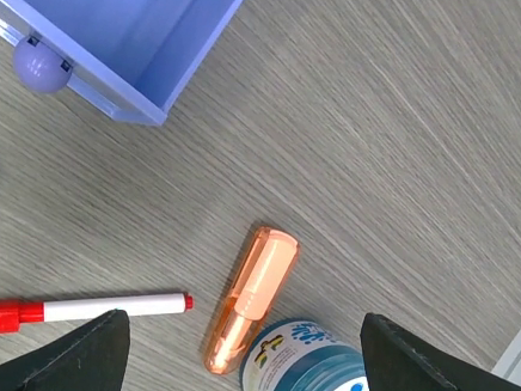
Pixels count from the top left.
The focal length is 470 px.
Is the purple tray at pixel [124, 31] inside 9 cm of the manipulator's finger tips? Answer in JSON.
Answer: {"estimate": false}
